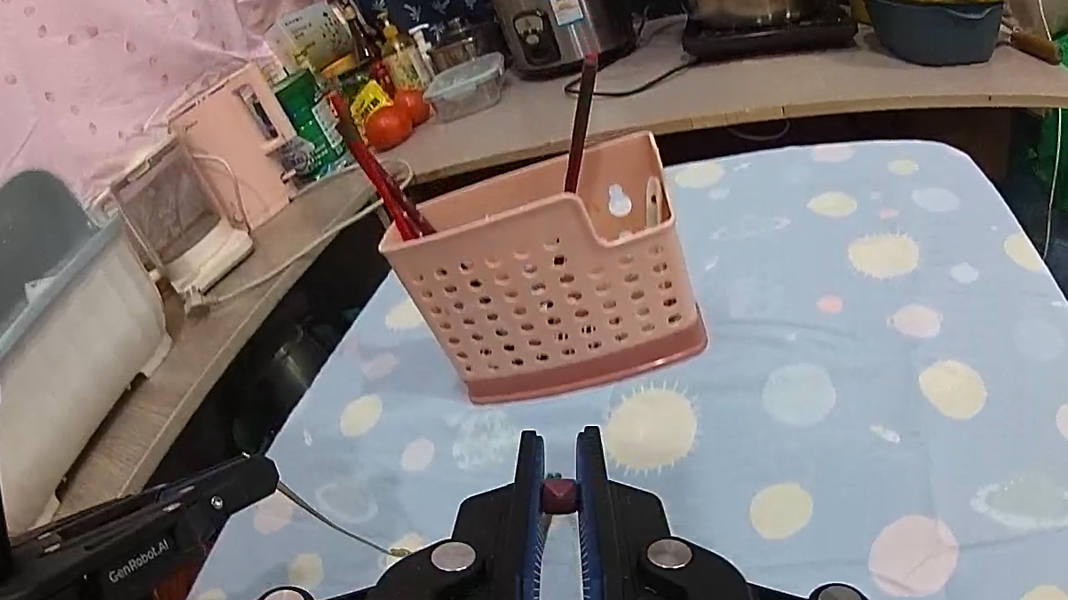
**Question:** Do you know how wide the pink perforated utensil holder is?
**Answer:** The width of the pink perforated utensil holder is 17.8 centimetres.

**Question:** Depth to the pink perforated utensil holder, please.
**Answer:** Along the camera's viewing axis, the pink perforated utensil holder is 35.1 centimetres out.

**Question:** Checking: how far is the blue dotted cloth at (896,415) from my camera right now?
**Answer:** The camera sees the blue dotted cloth at (896,415) at a depth of 28.0 centimetres.

**Question:** Measure the blue dotted cloth at (896,415) to the pink perforated utensil holder at (541,288), straight line.
**Answer:** Measured in 3D, the distance from the blue dotted cloth at (896,415) to the pink perforated utensil holder at (541,288) is 23.6 centimetres.

